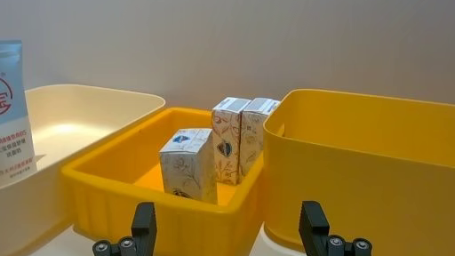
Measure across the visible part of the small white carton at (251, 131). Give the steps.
Physical size ≈ 9.3 cm
Edges: (239, 167), (263, 98)
Size in the image = √((263 − 239)² + (167 − 98)²) = 73 px
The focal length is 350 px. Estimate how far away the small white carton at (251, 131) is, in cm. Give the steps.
Distance = focal length × physical size ÷ size in the image = 350 × 9.3 ÷ 73 = 44.6 cm
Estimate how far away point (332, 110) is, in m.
0.463
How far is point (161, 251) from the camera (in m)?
0.326
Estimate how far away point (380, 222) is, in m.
0.292
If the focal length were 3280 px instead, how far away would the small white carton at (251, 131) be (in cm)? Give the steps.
Distance = focal length × physical size ÷ size in the image = 3280 × 9.3 ÷ 73 = 417.9 cm
